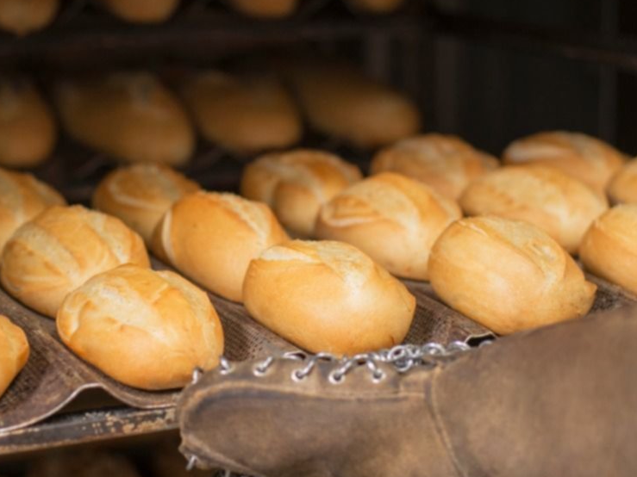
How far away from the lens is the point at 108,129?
2.53 meters

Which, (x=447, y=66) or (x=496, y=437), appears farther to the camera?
(x=447, y=66)

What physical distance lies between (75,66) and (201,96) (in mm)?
337

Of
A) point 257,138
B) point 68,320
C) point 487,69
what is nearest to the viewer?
point 68,320

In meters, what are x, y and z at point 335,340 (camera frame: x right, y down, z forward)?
(0.02, 0.12, 1.75)

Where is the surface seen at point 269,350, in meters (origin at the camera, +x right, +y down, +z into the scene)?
(-0.06, 0.14, 1.78)

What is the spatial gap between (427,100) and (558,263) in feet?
4.51

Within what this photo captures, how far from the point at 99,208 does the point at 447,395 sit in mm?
1061

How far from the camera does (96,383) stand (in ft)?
5.23

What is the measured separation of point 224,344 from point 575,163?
33.3 inches

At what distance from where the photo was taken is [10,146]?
2.44m

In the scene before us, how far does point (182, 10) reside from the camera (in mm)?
2696

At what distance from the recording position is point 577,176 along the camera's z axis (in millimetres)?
2384

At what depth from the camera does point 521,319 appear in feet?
6.04

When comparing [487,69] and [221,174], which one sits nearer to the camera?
[221,174]

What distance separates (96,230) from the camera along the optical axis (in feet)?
6.43

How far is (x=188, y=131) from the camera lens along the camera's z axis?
2.57 meters

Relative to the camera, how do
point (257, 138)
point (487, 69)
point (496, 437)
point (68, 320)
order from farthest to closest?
point (487, 69), point (257, 138), point (68, 320), point (496, 437)

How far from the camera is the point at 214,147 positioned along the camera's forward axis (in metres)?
2.63

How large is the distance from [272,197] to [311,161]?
0.11 m

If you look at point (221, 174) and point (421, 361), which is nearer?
point (421, 361)

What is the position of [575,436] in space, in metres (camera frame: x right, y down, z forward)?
(0.20, 0.15, 1.15)

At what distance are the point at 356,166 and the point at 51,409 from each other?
3.64 ft
